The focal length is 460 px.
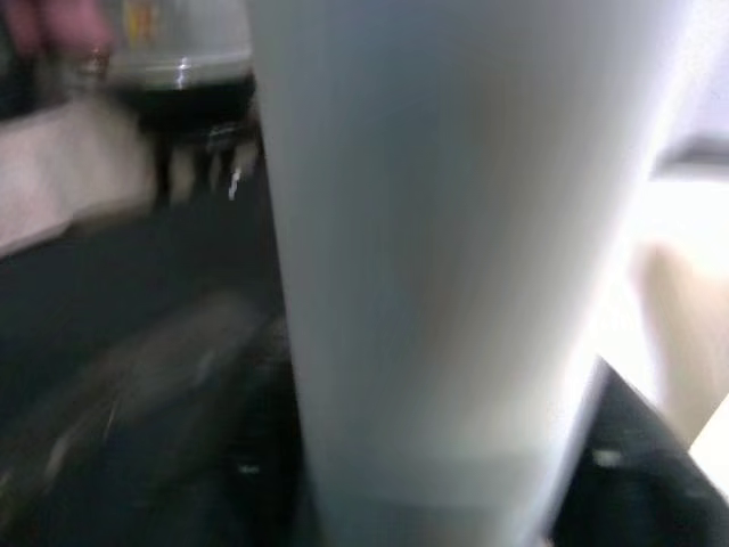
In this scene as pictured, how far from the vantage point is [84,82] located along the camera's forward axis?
0.83 meters

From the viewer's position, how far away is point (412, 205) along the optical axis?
52 mm

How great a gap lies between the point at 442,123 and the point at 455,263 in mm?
16

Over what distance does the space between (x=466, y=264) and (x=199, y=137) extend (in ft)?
3.20

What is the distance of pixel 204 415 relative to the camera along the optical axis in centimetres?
6.2

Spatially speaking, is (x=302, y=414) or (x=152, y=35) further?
(x=152, y=35)

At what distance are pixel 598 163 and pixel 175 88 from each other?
0.92 m

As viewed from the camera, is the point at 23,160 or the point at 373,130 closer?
the point at 373,130

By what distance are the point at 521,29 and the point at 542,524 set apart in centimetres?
6.1

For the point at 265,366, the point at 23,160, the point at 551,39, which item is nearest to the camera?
the point at 551,39

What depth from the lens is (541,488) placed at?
0.194 feet

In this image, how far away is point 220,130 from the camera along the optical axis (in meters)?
0.94

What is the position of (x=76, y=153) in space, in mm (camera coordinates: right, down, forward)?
(-503, -202, 803)

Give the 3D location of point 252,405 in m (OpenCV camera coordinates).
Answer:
(-0.015, 0.018, 0.062)

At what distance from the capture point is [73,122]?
2.628 feet

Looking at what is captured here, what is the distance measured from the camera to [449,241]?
0.176 feet

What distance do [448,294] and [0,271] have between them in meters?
0.45

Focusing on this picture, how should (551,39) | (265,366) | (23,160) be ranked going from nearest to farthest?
(551,39), (265,366), (23,160)

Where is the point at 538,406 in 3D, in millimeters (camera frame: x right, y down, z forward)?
(21, 16, 55)

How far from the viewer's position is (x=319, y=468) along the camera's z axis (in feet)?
0.20

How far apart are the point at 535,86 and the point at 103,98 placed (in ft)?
3.22

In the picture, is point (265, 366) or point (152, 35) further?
point (152, 35)

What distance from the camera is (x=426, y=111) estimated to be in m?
0.05
